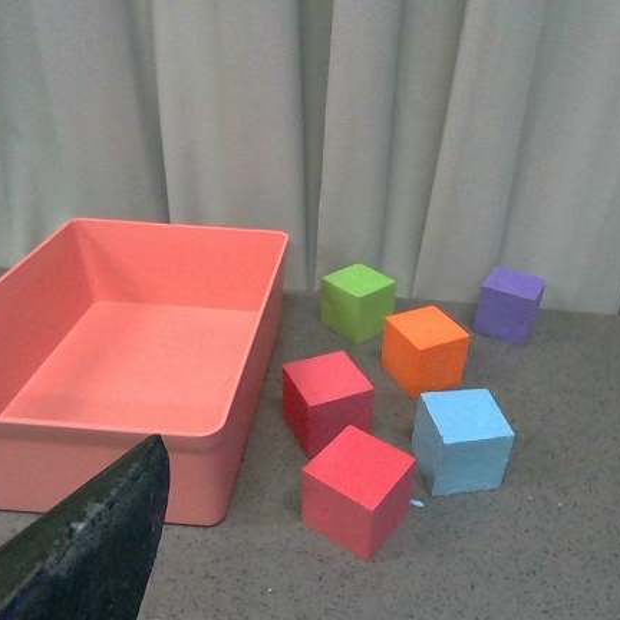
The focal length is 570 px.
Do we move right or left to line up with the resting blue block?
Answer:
right
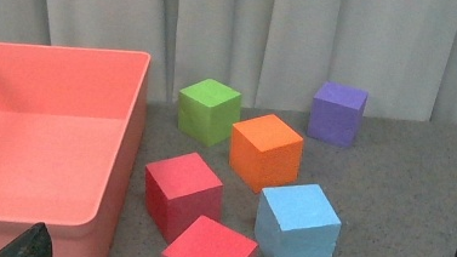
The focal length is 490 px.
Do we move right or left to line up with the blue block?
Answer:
right
